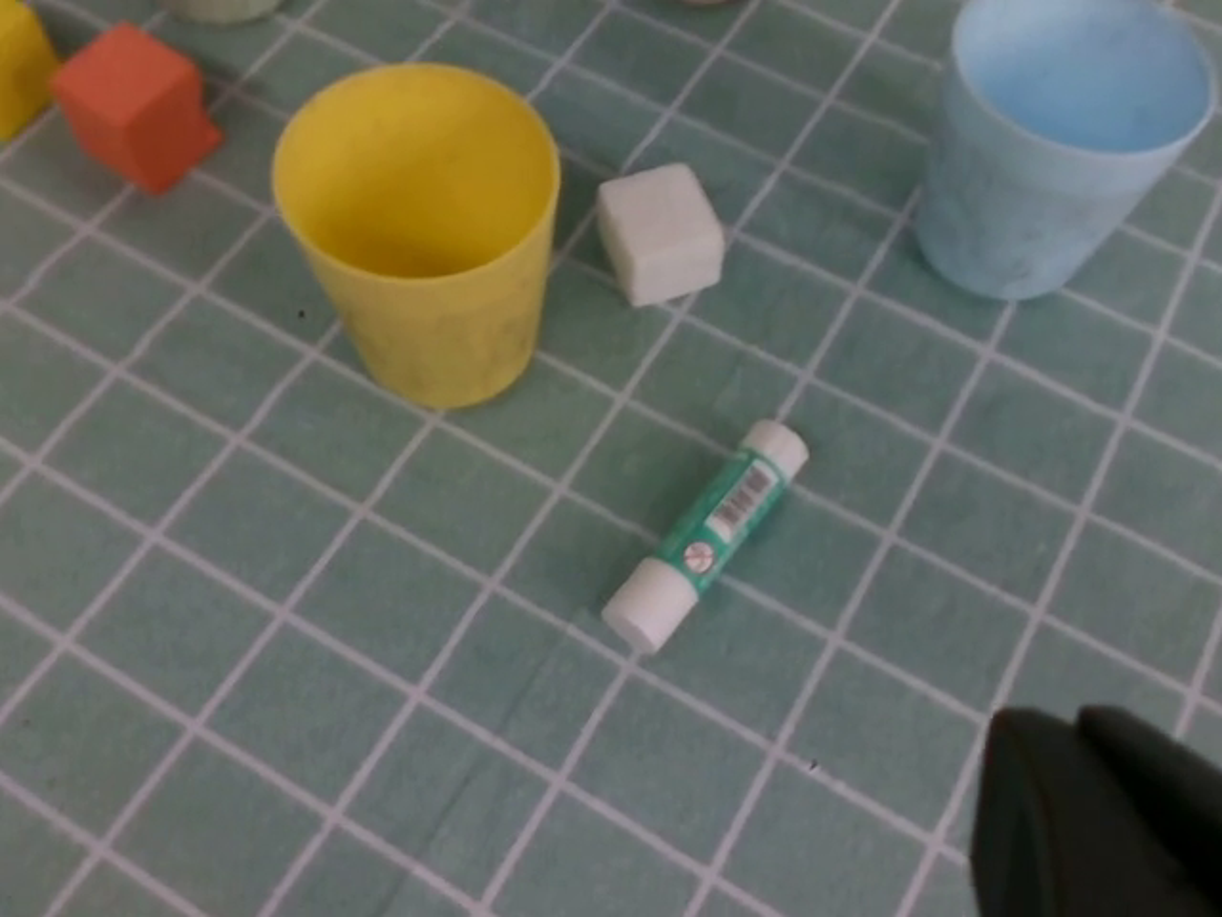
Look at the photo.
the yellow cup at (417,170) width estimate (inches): 3.2
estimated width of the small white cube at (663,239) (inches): 1.7
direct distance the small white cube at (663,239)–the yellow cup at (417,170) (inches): 3.6
